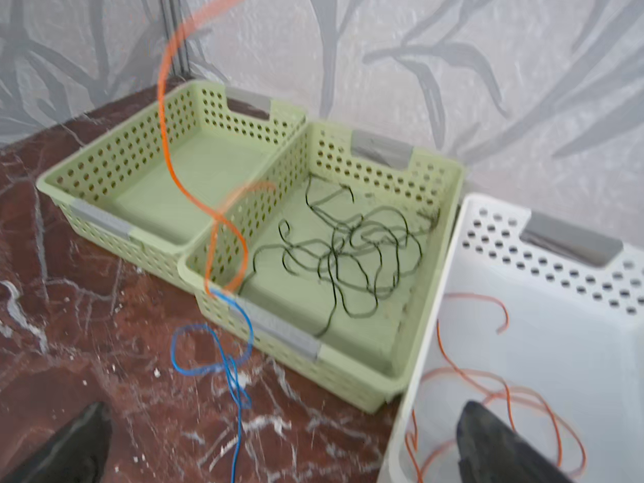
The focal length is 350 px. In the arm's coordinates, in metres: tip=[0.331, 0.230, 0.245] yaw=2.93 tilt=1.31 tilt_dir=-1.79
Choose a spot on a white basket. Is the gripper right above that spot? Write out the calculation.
White basket: at (606, 341)
Where the gripper would land: below the image
Offset right in the image ≈ 0.334 m
Offset up in the image ≈ 0.154 m
Image right, in the arm's axes = (cos(yaw), sin(yaw)) = (cos(2.93), sin(2.93)) = (-0.978, 0.210)
Image up, in the arm's axes = (-sin(yaw), cos(yaw)) = (-0.210, -0.978)
Move = offset right × image right + offset up × image up = 0.334 × (-0.978, 0.210) + 0.154 × (-0.210, -0.978) = (-0.359, -0.080) m
Target = tip + move = (0.331, 0.230) + (-0.359, -0.080) = (-0.028, 0.150) m
Distance to move = √((-0.359)² + (-0.080)²) = 0.368 m
Lined up (within 0.02 m)? 0.368 ≥ 0.02, so no
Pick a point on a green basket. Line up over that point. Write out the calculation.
Green basket: at (332, 166)
Where the gripper would land: below the image
Offset right in the image ≈ 0.072 m
Offset up in the image ≈ 0.390 m
Image right, in the arm's axes = (cos(yaw), sin(yaw)) = (cos(2.93), sin(2.93)) = (-0.978, 0.210)
Image up, in the arm's axes = (-sin(yaw), cos(yaw)) = (-0.210, -0.978)
Move = offset right × image right + offset up × image up = 0.072 × (-0.978, 0.210) + 0.390 × (-0.210, -0.978) = (-0.152, -0.366) m
Target = tip + move = (0.331, 0.230) + (-0.152, -0.366) = (0.179, -0.136) m
Distance to move = √((-0.152)² + (-0.366)²) = 0.396 m
Already lined up (within 0.02 m)? 0.396 ≥ 0.02, so no
